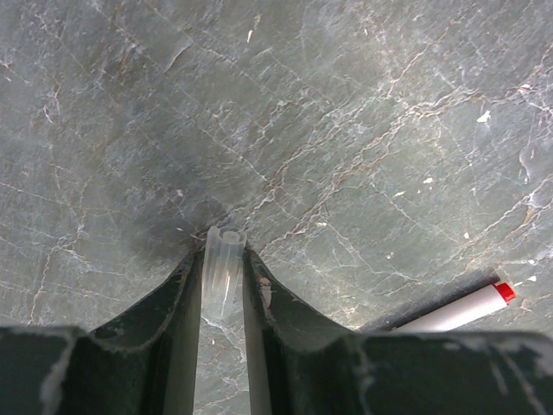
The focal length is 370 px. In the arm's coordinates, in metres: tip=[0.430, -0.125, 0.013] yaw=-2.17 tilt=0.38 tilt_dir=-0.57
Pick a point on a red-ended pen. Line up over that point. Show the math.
Red-ended pen: pixel (463, 312)
Spot straight below the gripper: (221, 255)
Error right in the picture ≈ 0.103 m
Error up in the picture ≈ -0.027 m
Picture right, in the arm's axes = (cos(yaw), sin(yaw)) = (cos(-2.17), sin(-2.17)) = (-0.564, -0.826)
Picture up, in the arm's axes = (-sin(yaw), cos(yaw)) = (0.826, -0.564)
Move = error right * picture right + error up * picture up = 0.103 * (-0.564, -0.826) + (-0.027) * (0.826, -0.564) = (-0.080, -0.070) m
Goal = tip + move = (0.430, -0.125) + (-0.080, -0.070) = (0.350, -0.195) m
Distance to move = sqrt((-0.080)^2 + (-0.070)^2) = 0.106 m
Already lined up (within 0.02 m)? 0.106 >= 0.02, so no
